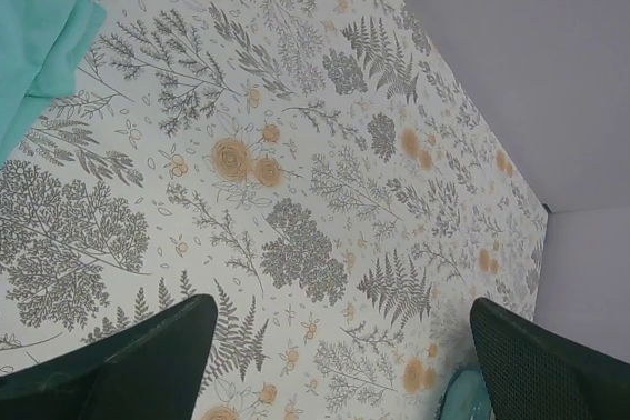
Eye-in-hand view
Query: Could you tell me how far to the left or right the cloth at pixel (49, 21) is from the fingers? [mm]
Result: Left 186 mm.
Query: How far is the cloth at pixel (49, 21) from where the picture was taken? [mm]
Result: 272 mm.
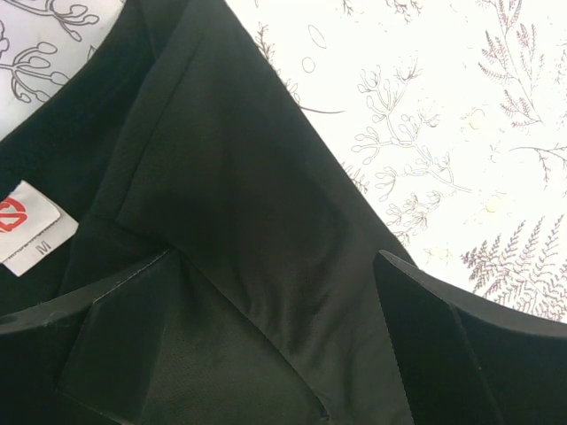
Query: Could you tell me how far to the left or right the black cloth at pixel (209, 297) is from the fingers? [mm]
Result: Left 30 mm.
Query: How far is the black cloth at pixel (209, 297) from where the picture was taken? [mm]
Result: 161 mm.
